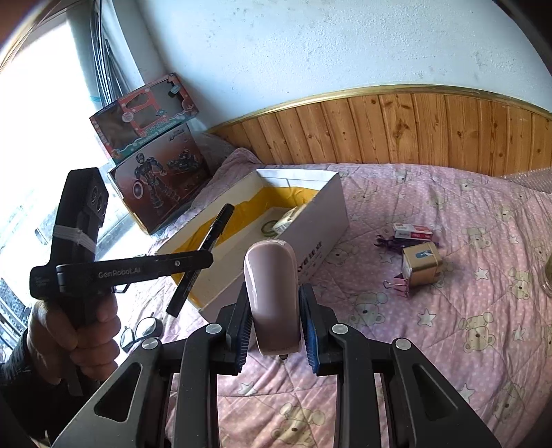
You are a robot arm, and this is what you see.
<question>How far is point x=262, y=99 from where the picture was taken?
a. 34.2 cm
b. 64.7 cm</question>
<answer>b.</answer>
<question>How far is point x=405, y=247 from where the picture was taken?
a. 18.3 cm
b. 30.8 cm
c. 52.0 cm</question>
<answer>b.</answer>
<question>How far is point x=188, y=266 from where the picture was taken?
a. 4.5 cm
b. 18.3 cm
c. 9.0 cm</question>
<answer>b.</answer>
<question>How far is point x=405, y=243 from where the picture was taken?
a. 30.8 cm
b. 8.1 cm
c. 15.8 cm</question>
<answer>a.</answer>
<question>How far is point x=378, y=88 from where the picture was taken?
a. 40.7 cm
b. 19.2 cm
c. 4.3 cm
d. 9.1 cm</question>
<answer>a.</answer>
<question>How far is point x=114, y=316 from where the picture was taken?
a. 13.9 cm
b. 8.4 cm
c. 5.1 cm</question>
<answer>a.</answer>
